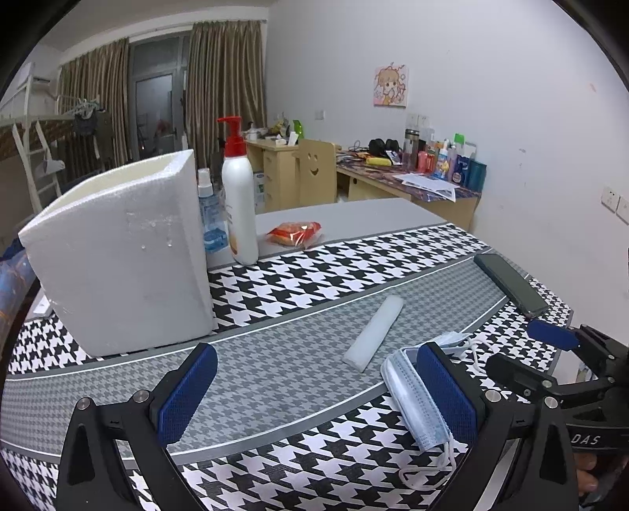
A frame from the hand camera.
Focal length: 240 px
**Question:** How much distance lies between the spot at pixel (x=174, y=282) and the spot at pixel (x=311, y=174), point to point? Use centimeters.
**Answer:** 113.8 cm

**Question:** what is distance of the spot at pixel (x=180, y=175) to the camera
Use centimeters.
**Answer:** 14.1 cm

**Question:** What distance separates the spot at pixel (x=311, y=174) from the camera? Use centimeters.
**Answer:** 118.2 cm

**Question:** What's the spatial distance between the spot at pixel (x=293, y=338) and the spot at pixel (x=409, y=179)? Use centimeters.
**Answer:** 87.1 cm

